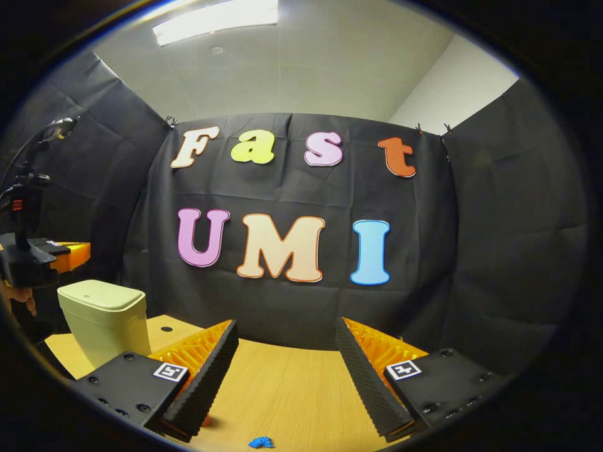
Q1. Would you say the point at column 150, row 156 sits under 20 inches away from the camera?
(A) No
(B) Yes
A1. A

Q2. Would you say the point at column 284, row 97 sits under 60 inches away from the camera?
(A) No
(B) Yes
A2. A

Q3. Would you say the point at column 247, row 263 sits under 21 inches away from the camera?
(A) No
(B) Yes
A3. A

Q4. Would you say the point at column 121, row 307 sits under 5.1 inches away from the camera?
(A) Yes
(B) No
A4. B

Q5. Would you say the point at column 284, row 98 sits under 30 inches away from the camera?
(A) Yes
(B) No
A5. B

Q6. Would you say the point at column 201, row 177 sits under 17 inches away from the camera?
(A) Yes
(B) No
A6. B

